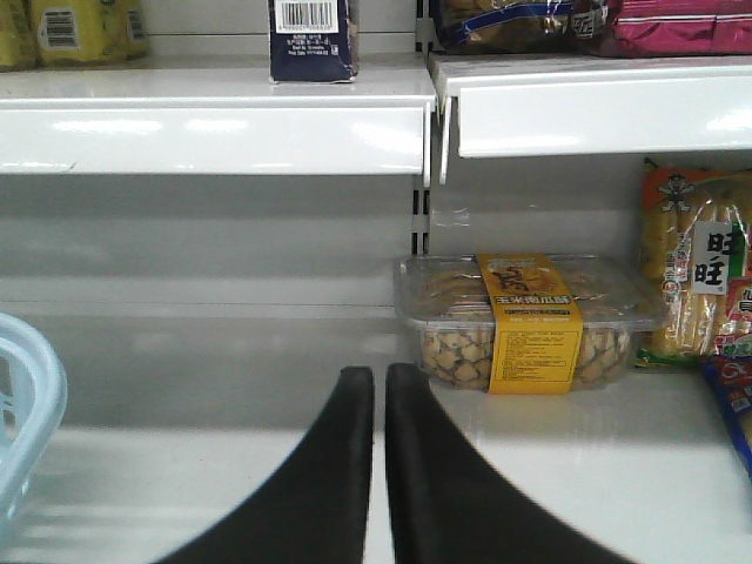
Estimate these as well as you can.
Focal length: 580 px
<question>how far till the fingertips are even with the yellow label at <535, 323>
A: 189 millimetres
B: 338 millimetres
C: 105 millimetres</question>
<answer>B</answer>
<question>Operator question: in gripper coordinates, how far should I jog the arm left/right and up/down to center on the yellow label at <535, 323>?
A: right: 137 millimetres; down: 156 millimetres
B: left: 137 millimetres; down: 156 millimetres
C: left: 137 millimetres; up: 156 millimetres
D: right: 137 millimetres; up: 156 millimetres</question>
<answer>A</answer>
